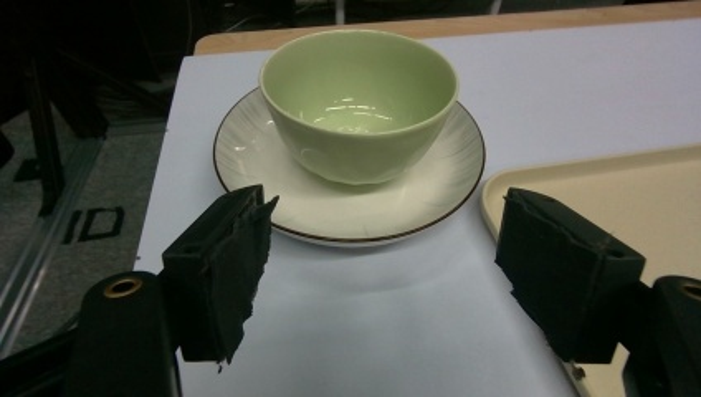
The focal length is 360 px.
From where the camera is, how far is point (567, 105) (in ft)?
1.079

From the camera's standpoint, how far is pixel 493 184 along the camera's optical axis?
0.244 meters

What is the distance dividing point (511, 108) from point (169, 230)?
0.297 meters

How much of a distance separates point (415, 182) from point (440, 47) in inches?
8.88

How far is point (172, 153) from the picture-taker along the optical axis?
278 mm

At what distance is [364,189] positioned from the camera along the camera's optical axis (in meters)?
0.246

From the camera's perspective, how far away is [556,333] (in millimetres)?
76

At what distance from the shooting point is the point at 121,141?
48.75 inches

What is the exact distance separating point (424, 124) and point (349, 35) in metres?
0.113

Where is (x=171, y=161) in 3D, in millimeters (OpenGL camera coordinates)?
(-137, 29, -272)

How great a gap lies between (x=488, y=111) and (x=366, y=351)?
23.7 cm

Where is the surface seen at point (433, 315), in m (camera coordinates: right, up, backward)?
(0.045, -0.063, -0.195)

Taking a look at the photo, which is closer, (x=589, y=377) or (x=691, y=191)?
(x=589, y=377)

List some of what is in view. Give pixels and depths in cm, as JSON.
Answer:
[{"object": "bowl", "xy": [359, 103], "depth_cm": 28.5}]

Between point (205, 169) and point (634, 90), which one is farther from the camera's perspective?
point (634, 90)

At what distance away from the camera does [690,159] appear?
27.3cm

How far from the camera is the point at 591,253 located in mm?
67

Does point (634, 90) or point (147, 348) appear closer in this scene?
point (147, 348)
